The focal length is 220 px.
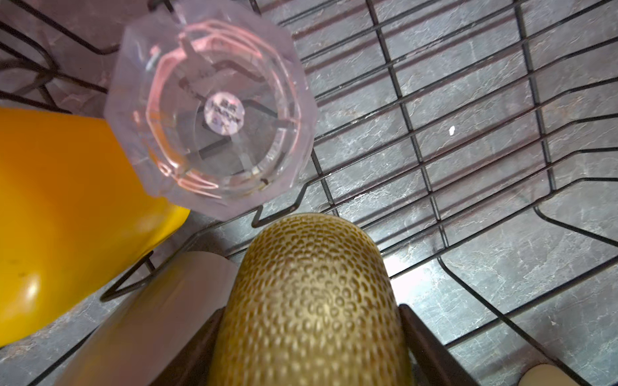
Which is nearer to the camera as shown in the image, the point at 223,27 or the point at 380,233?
the point at 223,27

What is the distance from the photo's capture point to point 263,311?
0.223ft

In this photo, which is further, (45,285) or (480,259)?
(480,259)

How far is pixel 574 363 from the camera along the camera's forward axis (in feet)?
0.877

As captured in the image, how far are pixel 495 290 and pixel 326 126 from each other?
242 mm

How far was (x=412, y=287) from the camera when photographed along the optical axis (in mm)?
226

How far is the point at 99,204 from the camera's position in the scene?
8.8cm

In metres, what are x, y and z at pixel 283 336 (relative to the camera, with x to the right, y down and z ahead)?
(-0.007, 0.037, 0.063)

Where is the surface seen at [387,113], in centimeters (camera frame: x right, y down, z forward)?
(6.8, -6.5, 19.2)

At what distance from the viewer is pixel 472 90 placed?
19.7 centimetres

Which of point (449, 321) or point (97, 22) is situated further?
point (449, 321)

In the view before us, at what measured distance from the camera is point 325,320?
0.065 meters

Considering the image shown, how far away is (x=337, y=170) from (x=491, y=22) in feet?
0.581

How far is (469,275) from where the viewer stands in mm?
231

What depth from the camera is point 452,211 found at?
21.6 centimetres

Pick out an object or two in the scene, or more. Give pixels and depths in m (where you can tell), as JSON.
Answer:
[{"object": "upturned clear glass", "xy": [211, 114]}, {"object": "dimpled amber-olive glass", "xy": [304, 263]}, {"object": "yellow mug", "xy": [63, 217], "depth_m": 0.076}]

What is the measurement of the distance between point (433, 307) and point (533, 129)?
0.618 feet

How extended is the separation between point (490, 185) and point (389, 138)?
4.46 inches
